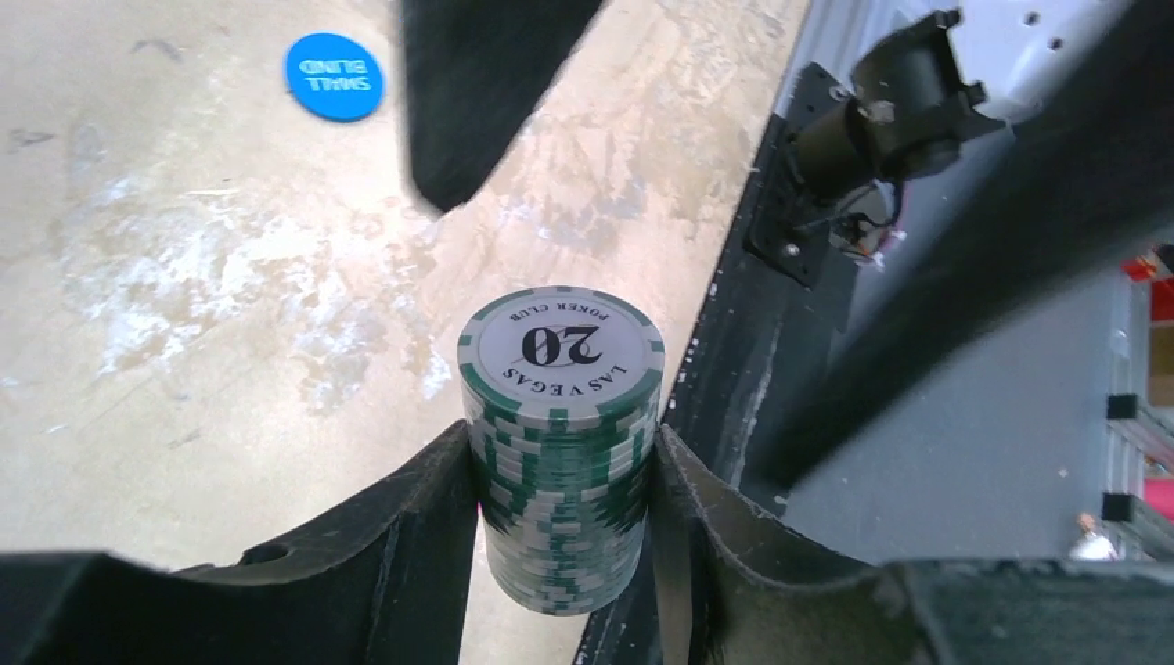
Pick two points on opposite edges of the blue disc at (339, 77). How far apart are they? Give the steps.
True size ≈ 4.9 cm
Endpoints: (287, 77), (382, 77)
Apparent size = 382 − 287 = 95 px
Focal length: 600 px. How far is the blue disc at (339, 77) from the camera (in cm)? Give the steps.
Distance from the camera = focal length × true size ÷ apparent size = 600 × 4.9 ÷ 95 = 30.9 cm
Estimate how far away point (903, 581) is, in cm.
3.6
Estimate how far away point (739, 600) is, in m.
0.060
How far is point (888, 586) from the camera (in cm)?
3.8
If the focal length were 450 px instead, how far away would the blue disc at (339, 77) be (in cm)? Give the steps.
Distance from the camera = focal length × true size ÷ apparent size = 450 × 4.9 ÷ 95 = 23.2 cm
